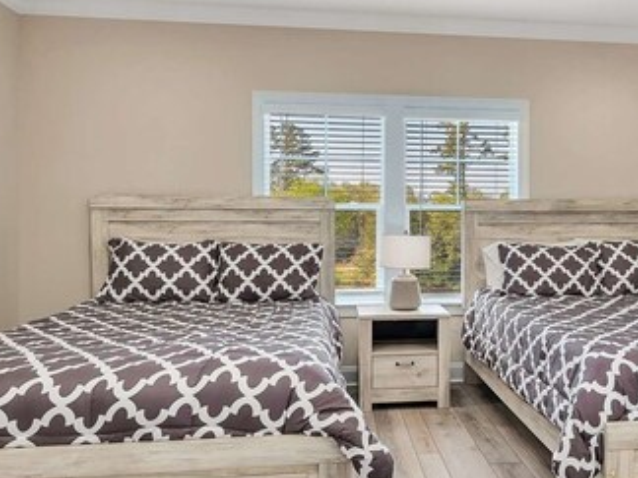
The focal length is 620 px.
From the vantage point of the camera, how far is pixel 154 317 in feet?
10.1

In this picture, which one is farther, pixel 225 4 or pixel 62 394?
pixel 225 4

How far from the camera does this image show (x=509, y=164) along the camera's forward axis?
4.22m

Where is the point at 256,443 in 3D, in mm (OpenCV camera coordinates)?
(-182, 636, 1953)

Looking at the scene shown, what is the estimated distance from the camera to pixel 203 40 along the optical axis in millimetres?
4132

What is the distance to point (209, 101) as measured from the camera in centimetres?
415

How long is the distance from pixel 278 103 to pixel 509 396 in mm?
2381

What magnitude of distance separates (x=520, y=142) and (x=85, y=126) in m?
2.84

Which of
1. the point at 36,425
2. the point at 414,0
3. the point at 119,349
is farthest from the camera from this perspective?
the point at 414,0

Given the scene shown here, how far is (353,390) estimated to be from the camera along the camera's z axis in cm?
406

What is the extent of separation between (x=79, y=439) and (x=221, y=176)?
7.95 feet

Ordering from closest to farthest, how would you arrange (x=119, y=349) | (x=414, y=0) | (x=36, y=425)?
(x=36, y=425) → (x=119, y=349) → (x=414, y=0)

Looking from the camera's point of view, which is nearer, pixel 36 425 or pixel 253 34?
pixel 36 425

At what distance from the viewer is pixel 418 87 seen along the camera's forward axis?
4150mm

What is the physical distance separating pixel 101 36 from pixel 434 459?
127 inches

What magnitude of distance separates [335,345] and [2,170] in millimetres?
2325

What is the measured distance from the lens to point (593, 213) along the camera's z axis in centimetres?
409

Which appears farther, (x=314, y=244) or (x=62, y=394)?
(x=314, y=244)

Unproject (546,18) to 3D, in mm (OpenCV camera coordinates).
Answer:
(1519, -1469, 3975)

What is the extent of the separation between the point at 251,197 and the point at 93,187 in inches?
38.2

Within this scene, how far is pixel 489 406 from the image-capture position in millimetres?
3656

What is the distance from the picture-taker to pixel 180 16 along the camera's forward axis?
4.09m

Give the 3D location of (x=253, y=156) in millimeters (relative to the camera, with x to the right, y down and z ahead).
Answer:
(-405, -536, 4152)
